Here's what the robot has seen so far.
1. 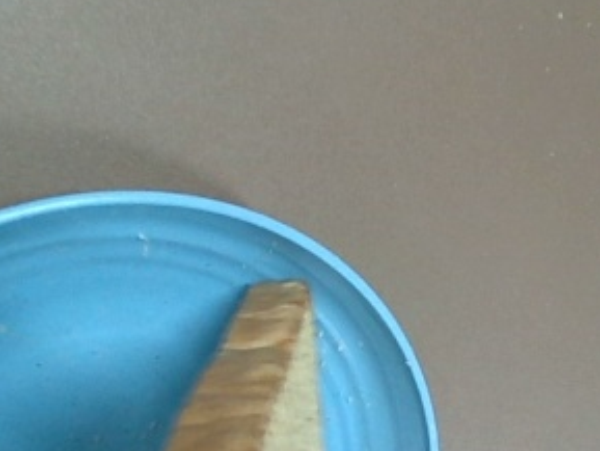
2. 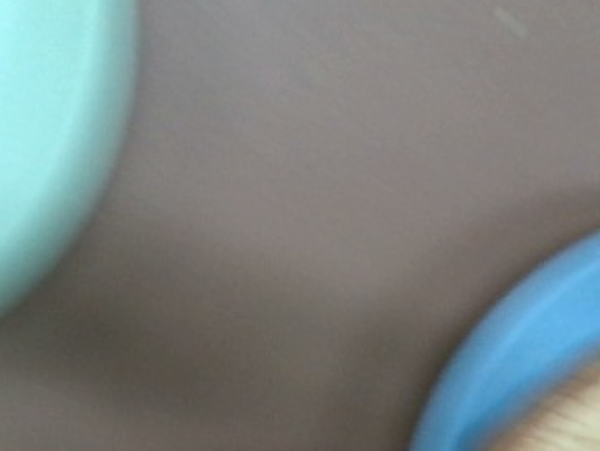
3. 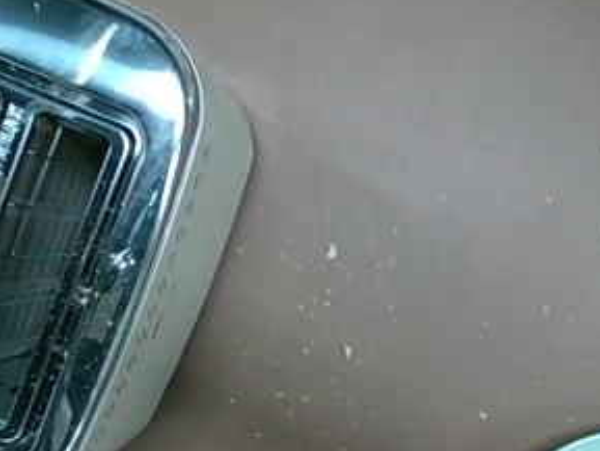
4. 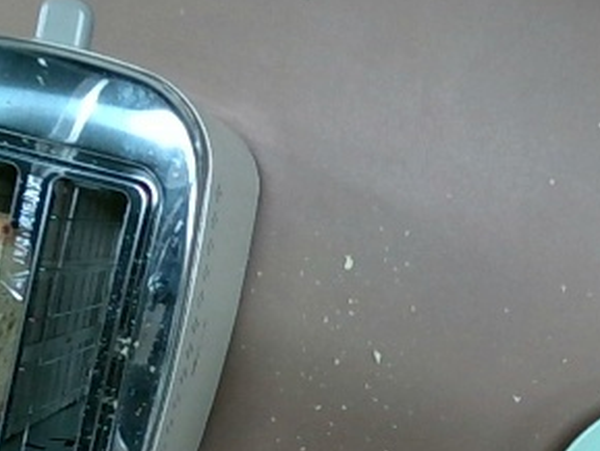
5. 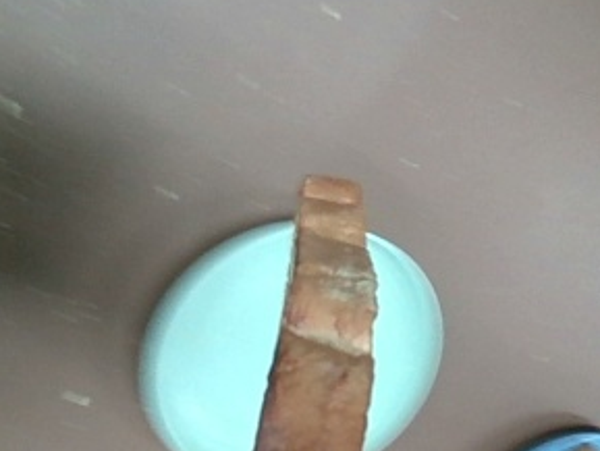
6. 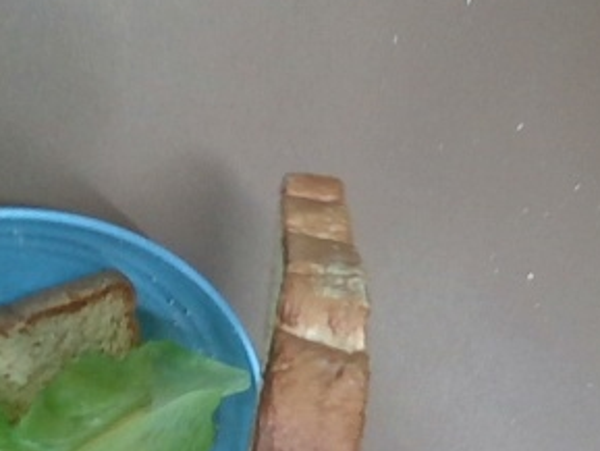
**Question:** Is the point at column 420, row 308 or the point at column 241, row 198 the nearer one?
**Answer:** the point at column 241, row 198

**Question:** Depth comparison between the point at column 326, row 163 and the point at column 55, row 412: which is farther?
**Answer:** the point at column 326, row 163

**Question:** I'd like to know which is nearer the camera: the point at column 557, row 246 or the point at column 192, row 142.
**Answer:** the point at column 192, row 142

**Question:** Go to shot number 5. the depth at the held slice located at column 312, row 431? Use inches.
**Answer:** roughly 5 in

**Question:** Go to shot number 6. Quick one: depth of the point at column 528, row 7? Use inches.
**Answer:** roughly 14 in

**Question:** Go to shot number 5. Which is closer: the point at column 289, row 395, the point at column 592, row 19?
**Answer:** the point at column 289, row 395

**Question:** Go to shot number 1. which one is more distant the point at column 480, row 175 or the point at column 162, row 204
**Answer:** the point at column 480, row 175

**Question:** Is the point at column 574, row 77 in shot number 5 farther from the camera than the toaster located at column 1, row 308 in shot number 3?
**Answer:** yep

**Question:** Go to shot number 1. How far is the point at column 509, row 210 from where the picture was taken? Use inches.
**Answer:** roughly 11 in

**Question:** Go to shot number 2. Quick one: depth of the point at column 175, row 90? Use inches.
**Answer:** roughly 9 in

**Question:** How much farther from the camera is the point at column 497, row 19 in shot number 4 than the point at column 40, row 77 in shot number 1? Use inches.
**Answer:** 13 in

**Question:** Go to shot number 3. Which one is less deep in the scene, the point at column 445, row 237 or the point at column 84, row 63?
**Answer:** the point at column 84, row 63

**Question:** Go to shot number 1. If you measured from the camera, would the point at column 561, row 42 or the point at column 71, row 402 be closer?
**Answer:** the point at column 71, row 402

